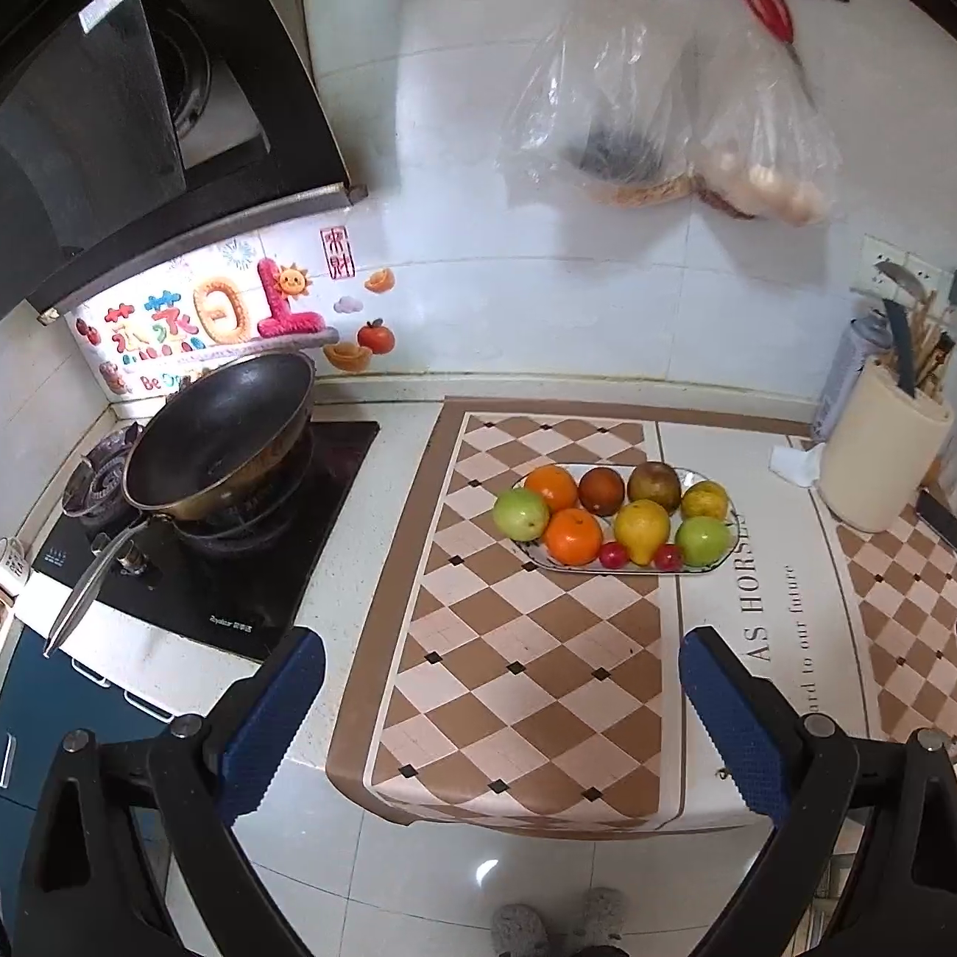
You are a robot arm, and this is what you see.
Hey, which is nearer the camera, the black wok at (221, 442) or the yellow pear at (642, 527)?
the yellow pear

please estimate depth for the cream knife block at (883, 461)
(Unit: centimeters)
40.3 centimeters

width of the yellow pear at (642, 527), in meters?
0.058 meters

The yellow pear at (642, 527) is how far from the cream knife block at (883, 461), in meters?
0.337 meters

